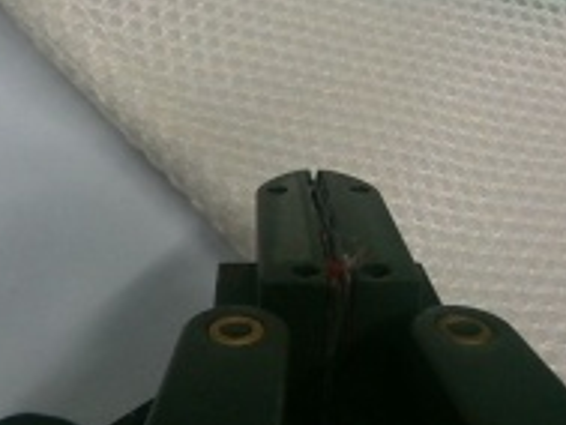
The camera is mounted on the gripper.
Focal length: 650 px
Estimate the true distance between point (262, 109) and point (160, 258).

39 mm

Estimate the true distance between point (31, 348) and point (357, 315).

70 mm

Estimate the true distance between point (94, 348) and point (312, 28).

85 mm

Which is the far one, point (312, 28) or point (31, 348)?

point (312, 28)

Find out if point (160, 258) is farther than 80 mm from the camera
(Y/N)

Y

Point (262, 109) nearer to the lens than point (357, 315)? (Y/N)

N

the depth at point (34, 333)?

118 mm

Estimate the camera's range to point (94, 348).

119 mm

